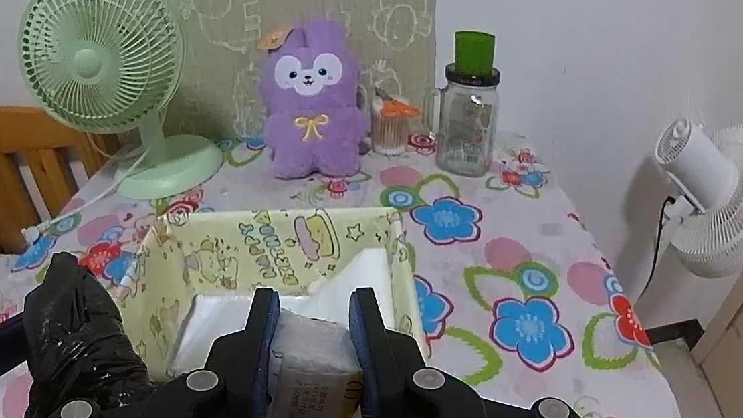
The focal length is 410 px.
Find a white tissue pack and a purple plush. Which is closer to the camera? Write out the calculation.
White tissue pack: pixel (313, 391), depth ≈ 9.0 cm
Purple plush: pixel (313, 103), depth ≈ 52.4 cm
Depths: 9.0 < 52.4
Answer: white tissue pack
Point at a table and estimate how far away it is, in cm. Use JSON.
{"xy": [537, 281], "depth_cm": 36.0}
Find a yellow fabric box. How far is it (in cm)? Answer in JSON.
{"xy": [279, 267], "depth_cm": 34.1}
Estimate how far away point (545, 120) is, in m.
0.616
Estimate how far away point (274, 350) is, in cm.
9.4
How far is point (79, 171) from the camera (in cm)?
74.5
